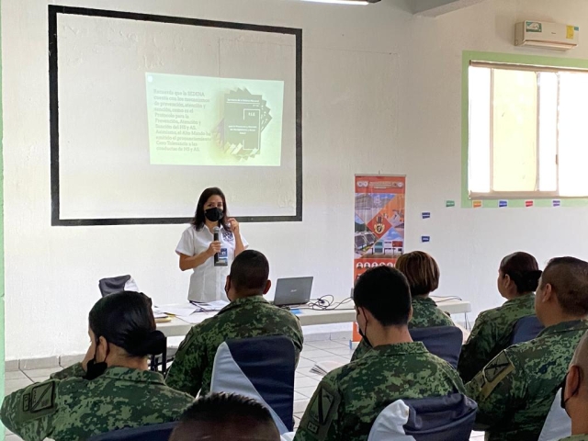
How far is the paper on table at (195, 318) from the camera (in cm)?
395.3
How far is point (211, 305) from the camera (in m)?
4.344
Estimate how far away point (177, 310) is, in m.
4.203
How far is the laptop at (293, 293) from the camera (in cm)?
440.2
